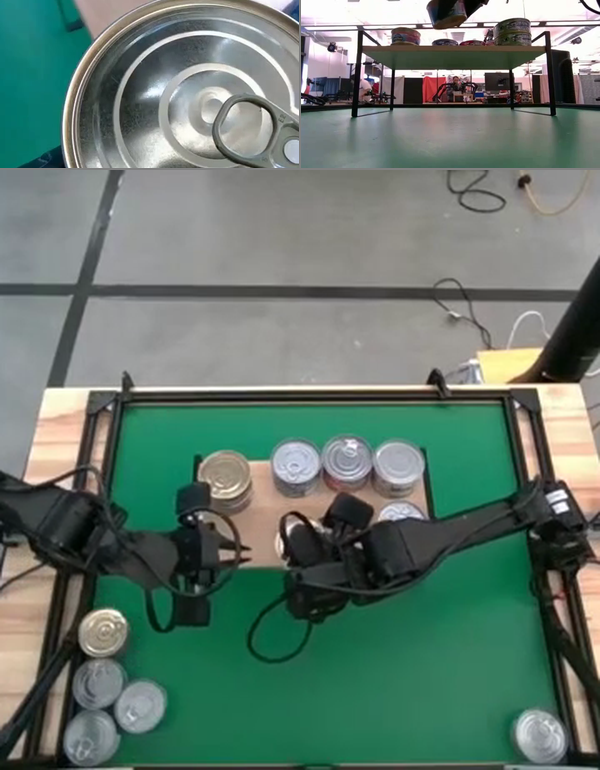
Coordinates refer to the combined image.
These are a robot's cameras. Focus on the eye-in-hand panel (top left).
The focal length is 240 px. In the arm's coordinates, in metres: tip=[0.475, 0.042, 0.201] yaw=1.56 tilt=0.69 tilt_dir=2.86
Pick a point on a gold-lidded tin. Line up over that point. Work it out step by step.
Gold-lidded tin: pixel (213, 116)
Spot straight below the gripper: (205, 135)
Error right in the picture ≈ -0.007 m, ignoring height (the point only appears right of the landing spot because of the viewpoint)
Error up in the picture ≈ 0.003 m
Picture right, in the arm's axes = (cos(yaw), sin(yaw)) = (cos(1.56), sin(1.56)) = (0.011, 1.000)
Picture up, in the arm's axes = (-sin(yaw), cos(yaw)) = (-1.000, 0.011)
Move = error right × picture right + error up × picture up = -0.007 × (0.011, 1.000) + 0.003 × (-1.000, 0.011) = (-0.003, -0.007) m
New position = tip + move = (0.475, 0.042) + (-0.003, -0.007) = (0.472, 0.035) m
Length of the move = √((-0.003)² + (-0.007)²) = 0.008 m
Lined up already (within 0.02 m)? 0.008 < 0.02, so yes
